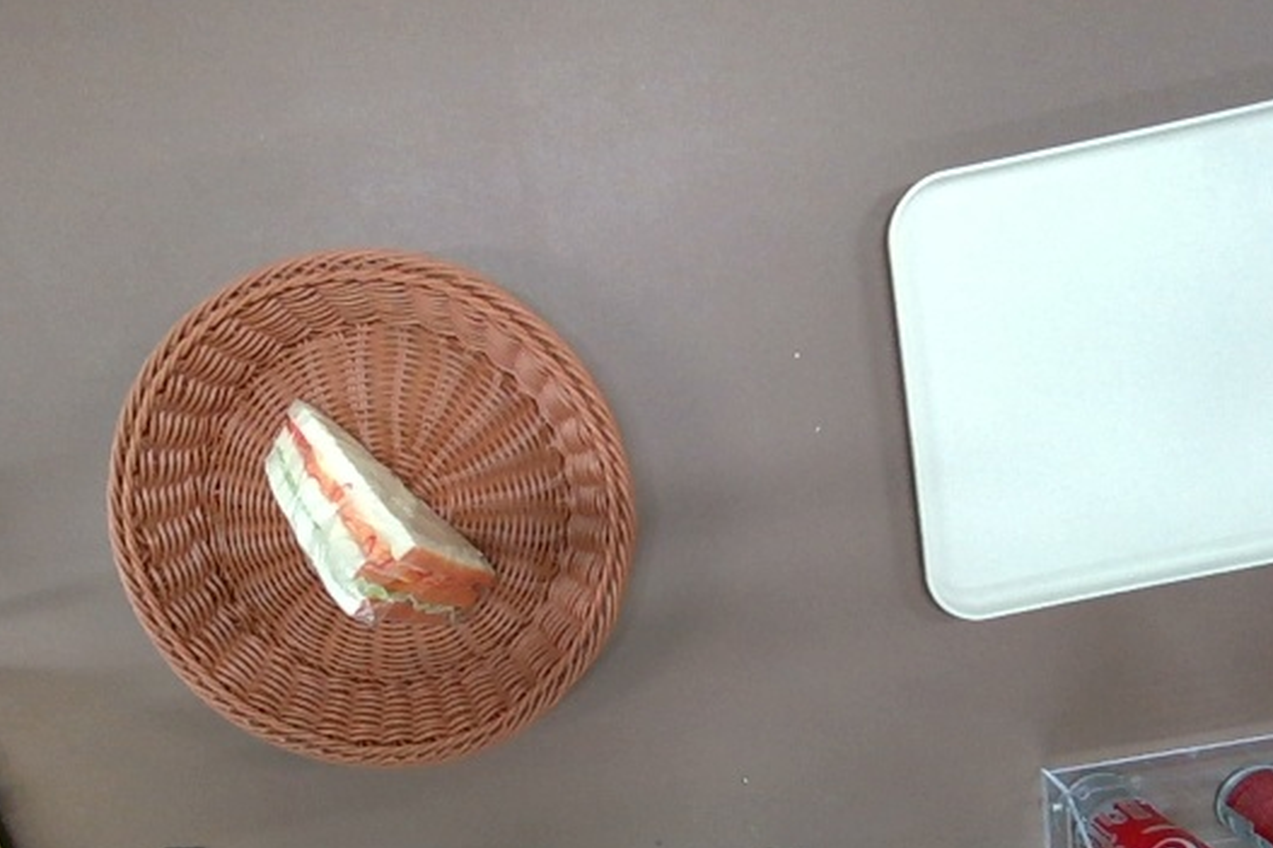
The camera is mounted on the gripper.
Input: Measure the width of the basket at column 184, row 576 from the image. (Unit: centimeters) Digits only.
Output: 29.2
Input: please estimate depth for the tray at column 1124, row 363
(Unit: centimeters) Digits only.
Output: 54.8
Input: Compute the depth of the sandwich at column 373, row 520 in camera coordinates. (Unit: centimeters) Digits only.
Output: 46.3
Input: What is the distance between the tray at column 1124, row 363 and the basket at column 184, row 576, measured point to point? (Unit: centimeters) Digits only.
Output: 56.7
